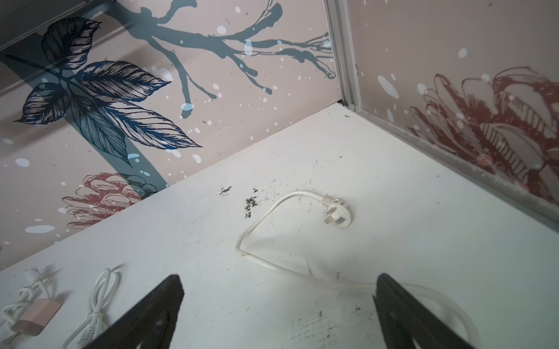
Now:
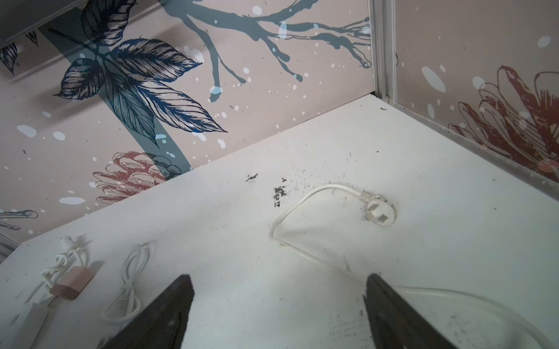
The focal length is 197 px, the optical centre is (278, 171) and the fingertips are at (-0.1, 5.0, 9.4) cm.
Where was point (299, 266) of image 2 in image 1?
[264, 274]
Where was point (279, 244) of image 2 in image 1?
[242, 255]
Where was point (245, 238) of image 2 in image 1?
[216, 251]
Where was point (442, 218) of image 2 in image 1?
[394, 216]
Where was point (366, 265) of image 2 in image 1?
[326, 267]
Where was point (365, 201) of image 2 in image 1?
[326, 205]
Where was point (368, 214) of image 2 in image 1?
[328, 217]
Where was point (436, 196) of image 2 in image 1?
[389, 195]
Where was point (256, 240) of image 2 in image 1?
[226, 253]
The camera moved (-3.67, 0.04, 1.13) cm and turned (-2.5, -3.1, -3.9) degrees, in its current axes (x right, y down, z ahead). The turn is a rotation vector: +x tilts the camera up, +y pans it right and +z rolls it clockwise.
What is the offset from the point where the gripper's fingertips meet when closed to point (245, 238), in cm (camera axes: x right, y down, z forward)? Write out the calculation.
Same point in image 1: (216, 251)
Lens distortion: small
Corrected for the turn = (216, 251) rotated by (2.5, 3.1, 3.9) degrees = (224, 236)
Shift in x = 224 - 245 = -21 px
Pixels from centre = 224 - 278 = -54 px
Depth = (focal length × move right - pixels from centre × move ahead) / shift = (197 × (-3.67) - (-54) × 1.13) / (-21) = (-722.99 - (-61.02)) / (-21) = -661.97 / (-21) = 31.5 cm
Right of the camera ≈ -5.3 cm
Down from the camera ≈ 10.1 cm
Offset = (right, down, depth) - fingertips = (-5.3, 10.1, 31.5) - (-0.1, 5.0, 9.4) = (-5.2, 5.1, 22.1) cm
Between the fingers? no
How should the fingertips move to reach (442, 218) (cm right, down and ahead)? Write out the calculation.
Same point in image 1: (394, 216)
Lens distortion: small
Corrected for the turn = (394, 216) rotated by (2.5, 3.1, 3.9) degrees = (404, 217)
Shift in x = 404 - 442 = -38 px
Pixels from centre = 404 - 278 = 126 px
Depth = (focal length × move right - pixels from centre × move ahead) / shift = (197 × (-3.67) - 126 × 1.13) / (-38) = (-722.99 - 142.38) / (-38) = -865.37 / (-38) = 22.8 cm
Right of the camera ≈ 19.1 cm
Down from the camera ≈ 5.2 cm
Offset = (right, down, depth) - fingertips = (19.1, 5.2, 22.8) - (-0.1, 5.0, 9.4) = (19.2, 0.2, 13.4) cm
Between the fingers? no
